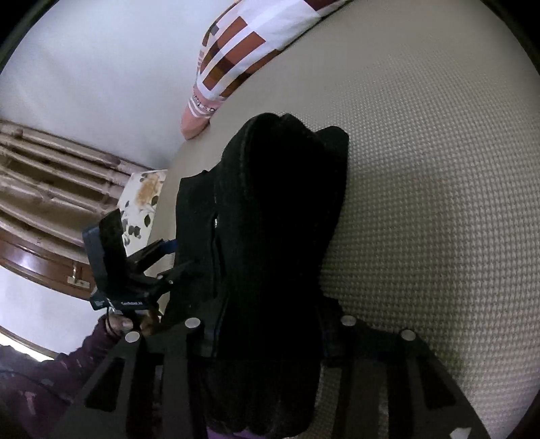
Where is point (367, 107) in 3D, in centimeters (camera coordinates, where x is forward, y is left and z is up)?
(11.8, -7.0, 8.7)

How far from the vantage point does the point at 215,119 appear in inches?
16.97

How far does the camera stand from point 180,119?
30.57 inches

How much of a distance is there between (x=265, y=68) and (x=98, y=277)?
0.424 m

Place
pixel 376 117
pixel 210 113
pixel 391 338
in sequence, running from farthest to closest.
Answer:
1. pixel 210 113
2. pixel 376 117
3. pixel 391 338

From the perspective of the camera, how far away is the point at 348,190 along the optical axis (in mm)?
120

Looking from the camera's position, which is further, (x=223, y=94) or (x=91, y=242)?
(x=223, y=94)

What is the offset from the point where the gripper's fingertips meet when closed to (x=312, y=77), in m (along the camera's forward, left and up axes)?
(0.049, -0.045, 0.201)

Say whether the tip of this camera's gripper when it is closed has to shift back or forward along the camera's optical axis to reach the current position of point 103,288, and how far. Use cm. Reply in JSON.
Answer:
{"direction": "forward", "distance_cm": 5.8}

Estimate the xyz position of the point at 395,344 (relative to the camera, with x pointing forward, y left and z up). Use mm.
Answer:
(61, -49, -45)

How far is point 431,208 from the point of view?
0.077 m

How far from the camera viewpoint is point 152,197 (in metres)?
0.855

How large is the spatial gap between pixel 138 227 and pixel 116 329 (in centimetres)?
72.9

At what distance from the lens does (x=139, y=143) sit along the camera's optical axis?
953mm

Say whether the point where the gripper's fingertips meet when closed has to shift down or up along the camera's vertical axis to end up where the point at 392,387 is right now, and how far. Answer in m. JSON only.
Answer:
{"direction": "down", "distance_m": 0.017}

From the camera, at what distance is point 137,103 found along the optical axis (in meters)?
0.656

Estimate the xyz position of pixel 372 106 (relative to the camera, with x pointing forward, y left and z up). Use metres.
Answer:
(0.115, -0.073, 0.086)

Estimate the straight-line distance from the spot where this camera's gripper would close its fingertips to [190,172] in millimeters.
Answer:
422

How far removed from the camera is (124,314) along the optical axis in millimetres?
227

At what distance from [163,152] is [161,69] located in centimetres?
60.2

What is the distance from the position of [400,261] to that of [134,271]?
26.5 cm

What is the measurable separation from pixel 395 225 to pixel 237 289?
3.27 inches

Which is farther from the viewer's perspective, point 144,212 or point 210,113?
point 144,212

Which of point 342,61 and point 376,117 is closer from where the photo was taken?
point 376,117

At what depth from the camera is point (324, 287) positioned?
11.5cm

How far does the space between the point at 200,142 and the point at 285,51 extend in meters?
0.314

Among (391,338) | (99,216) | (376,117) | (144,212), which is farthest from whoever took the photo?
(99,216)
